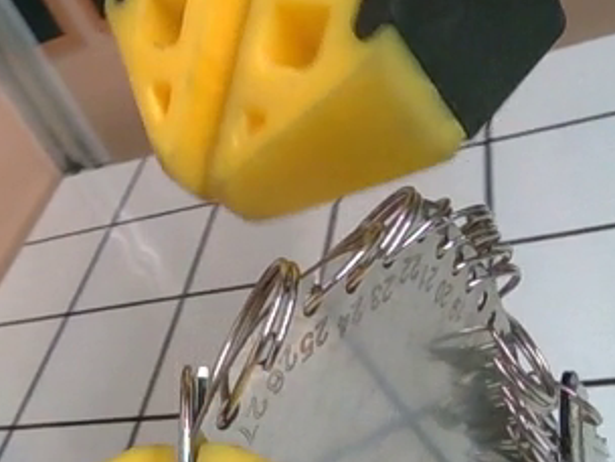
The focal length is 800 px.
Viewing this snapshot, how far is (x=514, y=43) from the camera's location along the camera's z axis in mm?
137

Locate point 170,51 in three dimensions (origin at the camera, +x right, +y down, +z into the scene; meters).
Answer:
(-0.023, -0.030, 0.132)

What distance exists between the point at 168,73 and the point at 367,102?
0.118ft

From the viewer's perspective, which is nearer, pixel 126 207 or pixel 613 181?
pixel 613 181

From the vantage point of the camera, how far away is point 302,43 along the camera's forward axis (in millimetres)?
123

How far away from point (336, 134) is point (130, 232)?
1.739ft

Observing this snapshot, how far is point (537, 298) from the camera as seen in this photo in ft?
1.41

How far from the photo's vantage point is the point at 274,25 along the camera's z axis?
121mm

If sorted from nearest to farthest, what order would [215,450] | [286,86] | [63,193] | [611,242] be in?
[215,450] → [286,86] → [611,242] → [63,193]

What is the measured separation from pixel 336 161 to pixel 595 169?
0.39 m

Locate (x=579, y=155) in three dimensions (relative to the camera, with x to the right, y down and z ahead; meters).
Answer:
(0.157, -0.045, 0.500)

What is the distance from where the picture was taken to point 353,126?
121mm

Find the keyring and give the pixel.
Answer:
(421, 357)

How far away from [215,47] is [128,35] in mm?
18

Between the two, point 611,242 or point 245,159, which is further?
point 611,242

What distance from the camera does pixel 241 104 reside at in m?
0.12

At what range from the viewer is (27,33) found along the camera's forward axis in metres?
0.74

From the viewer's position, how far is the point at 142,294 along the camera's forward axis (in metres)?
0.56
